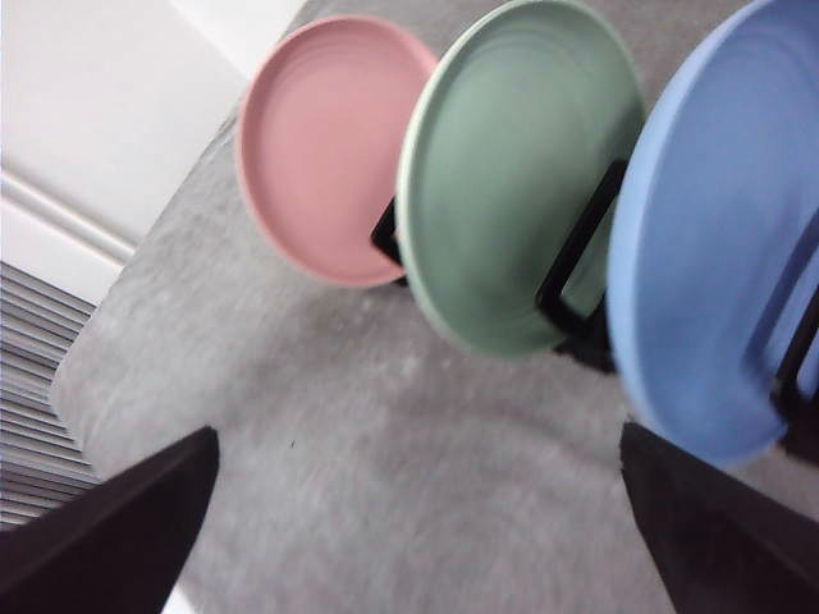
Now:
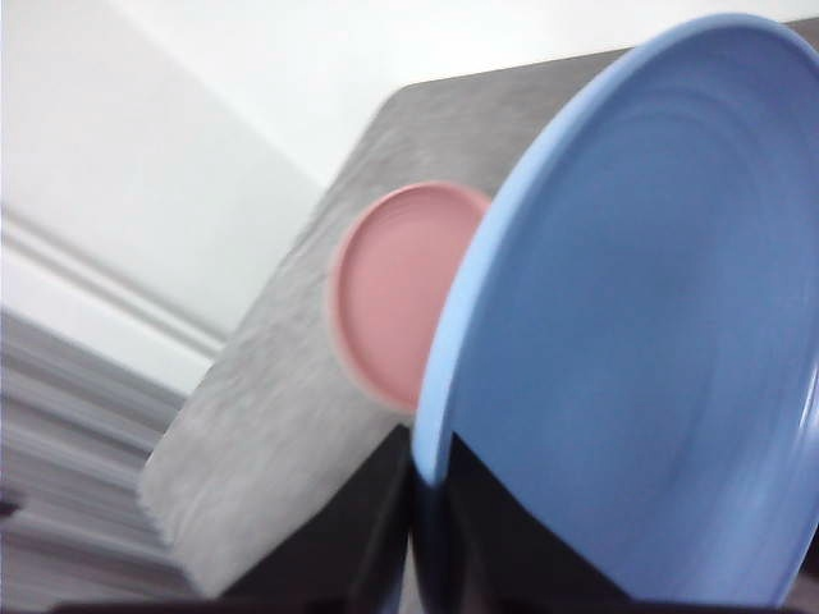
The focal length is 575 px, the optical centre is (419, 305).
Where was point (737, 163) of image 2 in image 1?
out of view
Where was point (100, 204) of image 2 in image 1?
[4, 97]
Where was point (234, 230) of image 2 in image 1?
[159, 134]
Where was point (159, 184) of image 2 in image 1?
[70, 77]
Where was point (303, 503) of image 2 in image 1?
[222, 395]
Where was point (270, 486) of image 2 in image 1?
[187, 381]
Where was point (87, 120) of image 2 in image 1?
out of view
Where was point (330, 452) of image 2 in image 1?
[251, 342]
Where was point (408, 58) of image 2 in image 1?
out of view
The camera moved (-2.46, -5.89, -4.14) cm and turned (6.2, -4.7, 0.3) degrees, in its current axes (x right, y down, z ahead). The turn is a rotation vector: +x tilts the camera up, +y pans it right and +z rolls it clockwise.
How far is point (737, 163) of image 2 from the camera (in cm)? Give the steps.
Same point in image 1: out of view, so can't triangulate
Depth by eye: about 16.4 cm
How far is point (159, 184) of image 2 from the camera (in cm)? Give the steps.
Same point in image 1: (70, 77)
Lens distortion: small
Without the rotation = (70, 77) rotated by (-6.2, 4.7, -0.3) degrees = (141, 156)
Parallax in y = 156 - 184 = -28 px
Pixels from centre = 156 - 305 = -149 px
Depth = (focal length * move down - pixels from centre * move ahead) / parallax = (575 * (-5.89) - (-149) * (-4.14)) / (-28) = (-3386.75 - 616.86) / (-28) = -4003.61 / (-28) = 143.0 cm
